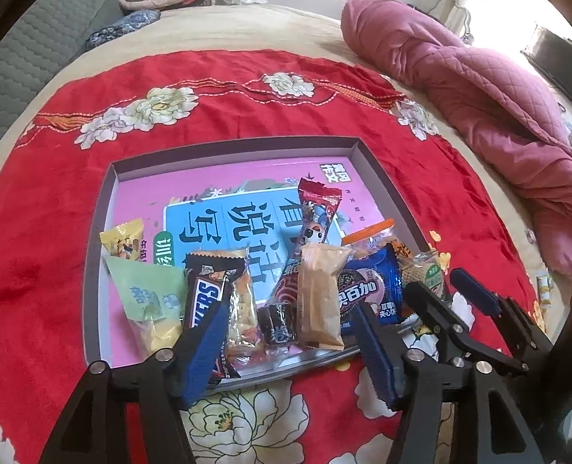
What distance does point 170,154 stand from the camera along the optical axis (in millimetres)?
233

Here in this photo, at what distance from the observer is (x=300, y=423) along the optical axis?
5.55 inches

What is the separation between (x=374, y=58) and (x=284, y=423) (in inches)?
32.36

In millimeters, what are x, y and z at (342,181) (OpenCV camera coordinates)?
(65, -58, 277)

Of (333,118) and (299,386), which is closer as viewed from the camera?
(299,386)

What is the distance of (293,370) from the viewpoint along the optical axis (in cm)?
13.9

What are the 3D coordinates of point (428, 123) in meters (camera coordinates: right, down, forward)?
(0.306, -0.240, 0.434)

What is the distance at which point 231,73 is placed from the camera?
38.1 centimetres

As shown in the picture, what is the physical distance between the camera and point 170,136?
277mm

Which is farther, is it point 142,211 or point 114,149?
point 114,149

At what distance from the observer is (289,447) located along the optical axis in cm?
12.9

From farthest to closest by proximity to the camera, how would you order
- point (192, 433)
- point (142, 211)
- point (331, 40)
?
1. point (331, 40)
2. point (142, 211)
3. point (192, 433)

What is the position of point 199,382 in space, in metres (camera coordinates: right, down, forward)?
(-0.032, 0.055, 0.074)

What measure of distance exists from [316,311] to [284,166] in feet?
0.58

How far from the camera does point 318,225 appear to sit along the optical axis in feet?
0.61

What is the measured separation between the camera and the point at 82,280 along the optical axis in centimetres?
16.3

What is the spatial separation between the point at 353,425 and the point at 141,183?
30.6cm

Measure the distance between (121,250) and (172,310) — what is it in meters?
0.06

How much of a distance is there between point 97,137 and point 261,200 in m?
0.27

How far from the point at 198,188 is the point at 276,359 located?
0.18 meters

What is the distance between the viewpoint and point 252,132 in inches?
11.76

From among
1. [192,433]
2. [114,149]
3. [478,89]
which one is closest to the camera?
[192,433]

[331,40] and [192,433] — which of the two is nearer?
[192,433]
